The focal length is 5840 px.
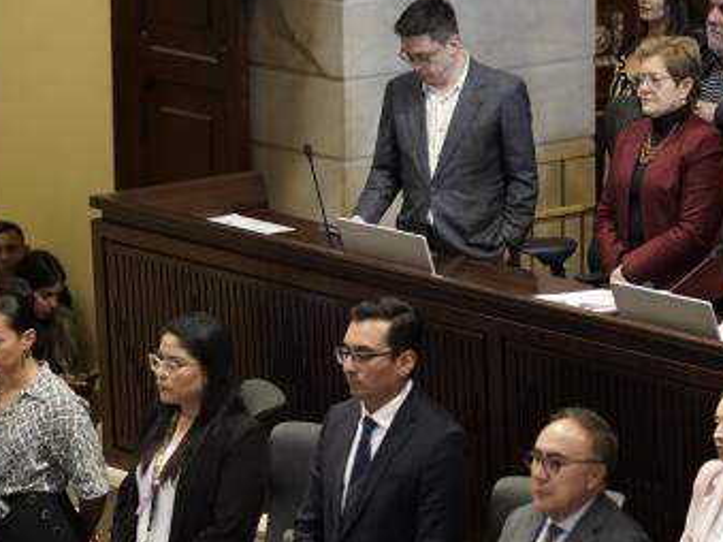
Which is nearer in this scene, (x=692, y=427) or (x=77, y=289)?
(x=692, y=427)

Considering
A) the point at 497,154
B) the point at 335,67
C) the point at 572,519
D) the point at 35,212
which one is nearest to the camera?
the point at 572,519

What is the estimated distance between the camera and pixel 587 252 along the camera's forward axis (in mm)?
19994

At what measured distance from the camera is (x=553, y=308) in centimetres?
1594

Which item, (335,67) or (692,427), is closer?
(692,427)

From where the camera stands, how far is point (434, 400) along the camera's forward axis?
1557cm

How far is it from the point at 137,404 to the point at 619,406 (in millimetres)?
3822

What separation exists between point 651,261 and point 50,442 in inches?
90.2

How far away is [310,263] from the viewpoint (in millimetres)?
17500

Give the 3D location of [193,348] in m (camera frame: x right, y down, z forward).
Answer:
(-0.42, 0.19, 14.52)

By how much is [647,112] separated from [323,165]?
4.90 meters

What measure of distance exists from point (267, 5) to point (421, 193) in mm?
3956

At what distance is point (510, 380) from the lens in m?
16.3

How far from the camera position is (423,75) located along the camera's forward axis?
57.7ft

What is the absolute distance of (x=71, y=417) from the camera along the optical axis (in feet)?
49.7

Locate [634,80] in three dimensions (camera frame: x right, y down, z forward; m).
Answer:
(0.82, -0.58, 17.60)

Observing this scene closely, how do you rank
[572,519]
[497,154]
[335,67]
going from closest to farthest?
[572,519]
[497,154]
[335,67]

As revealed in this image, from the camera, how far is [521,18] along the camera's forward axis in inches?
841

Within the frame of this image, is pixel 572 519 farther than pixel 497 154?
No

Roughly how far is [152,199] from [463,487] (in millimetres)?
4828

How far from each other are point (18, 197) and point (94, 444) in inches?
398

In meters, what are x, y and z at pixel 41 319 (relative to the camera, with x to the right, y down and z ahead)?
(-1.23, 0.18, 22.51)

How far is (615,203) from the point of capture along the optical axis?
55.9 feet
